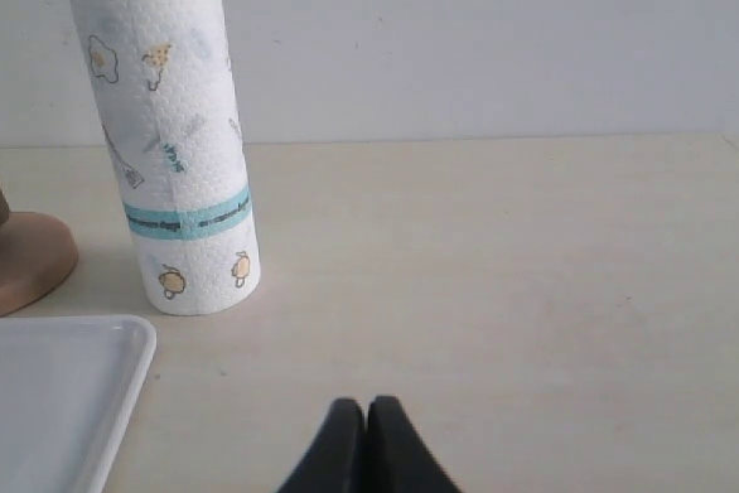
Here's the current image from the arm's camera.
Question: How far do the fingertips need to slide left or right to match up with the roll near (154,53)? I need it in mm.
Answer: left 111

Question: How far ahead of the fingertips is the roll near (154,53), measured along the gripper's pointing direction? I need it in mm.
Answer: 254

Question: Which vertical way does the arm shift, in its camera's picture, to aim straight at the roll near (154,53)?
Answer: up

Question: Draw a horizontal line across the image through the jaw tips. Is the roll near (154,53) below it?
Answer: no

